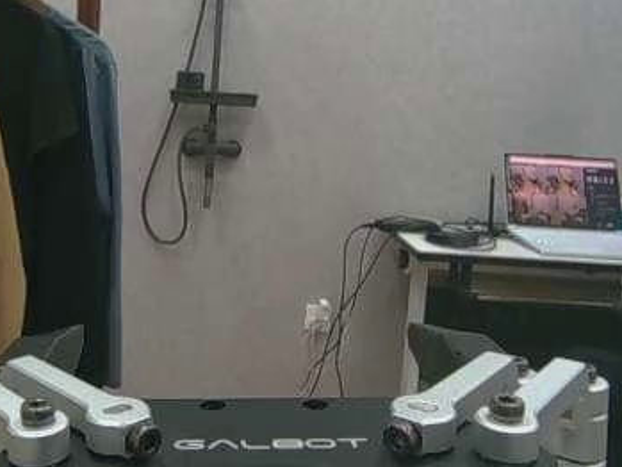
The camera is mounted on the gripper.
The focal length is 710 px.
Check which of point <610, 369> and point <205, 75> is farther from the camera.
That's point <205, 75>.
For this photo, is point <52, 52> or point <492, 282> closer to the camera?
Looks like point <52, 52>.
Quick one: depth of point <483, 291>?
That's 1.95 meters.
